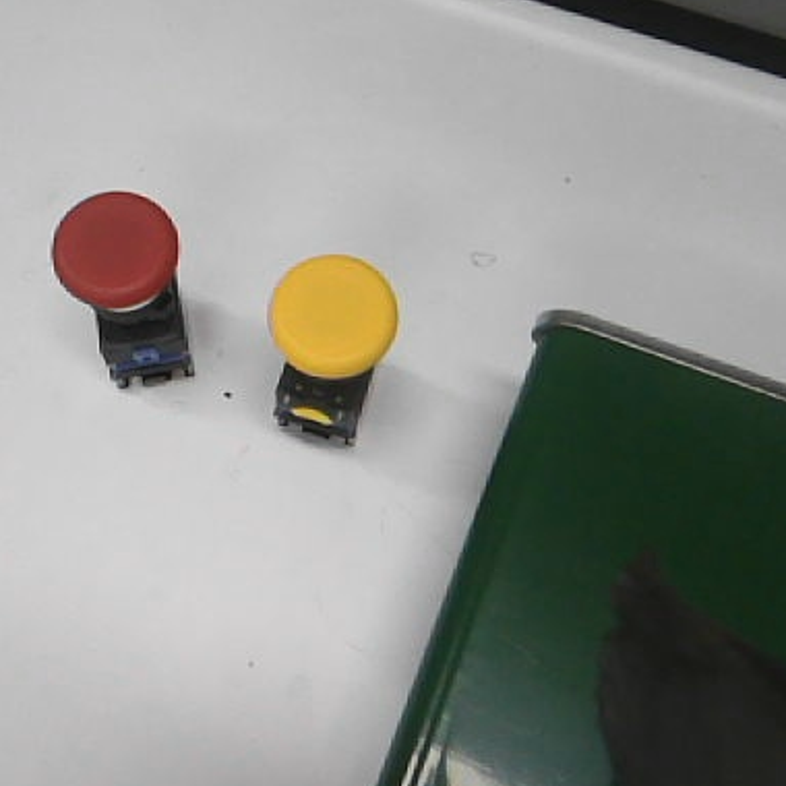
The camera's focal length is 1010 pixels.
Compared with the red button located at <116, 243>, which side edge of the frame is the yellow button located at <331, 305> closer to, right or left?
Answer: right
Does a rightward nudge carry the red button located at <116, 243> toward the centre or away from the centre of the image?
Answer: toward the centre
